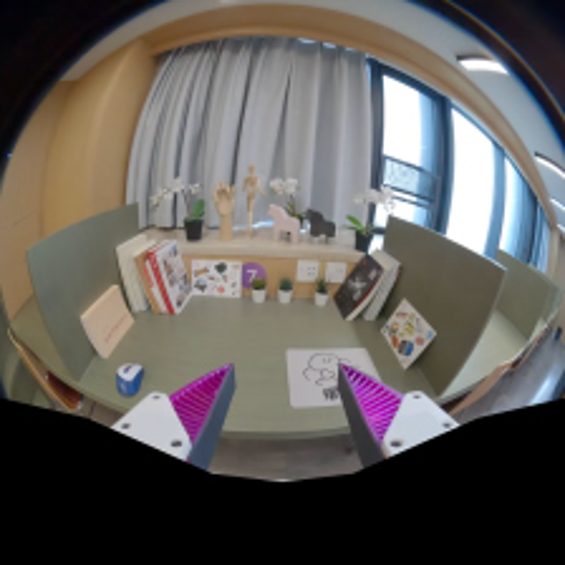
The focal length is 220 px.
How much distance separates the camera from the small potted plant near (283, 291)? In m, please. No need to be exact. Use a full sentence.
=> Measured from the camera, the small potted plant near (283, 291) is 0.86 m away.
